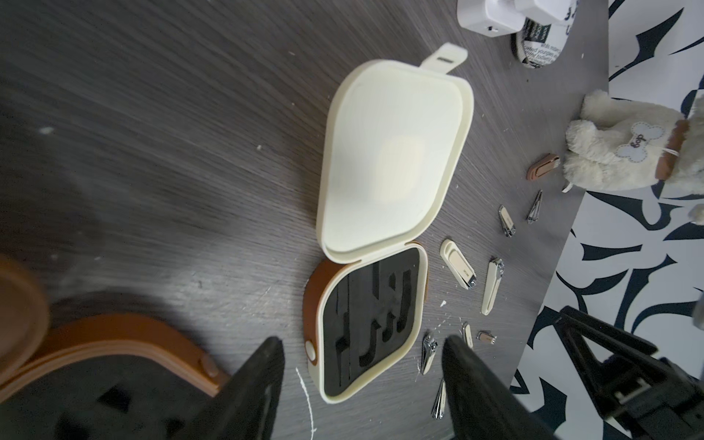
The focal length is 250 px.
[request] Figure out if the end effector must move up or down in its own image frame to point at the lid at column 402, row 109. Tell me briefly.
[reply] Up in the wrist-cam view.
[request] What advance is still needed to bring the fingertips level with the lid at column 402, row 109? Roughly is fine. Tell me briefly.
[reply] Roughly 7 centimetres ahead of the tips.
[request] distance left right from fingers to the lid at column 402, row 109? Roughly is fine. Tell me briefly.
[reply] Something like 2 centimetres to the right.
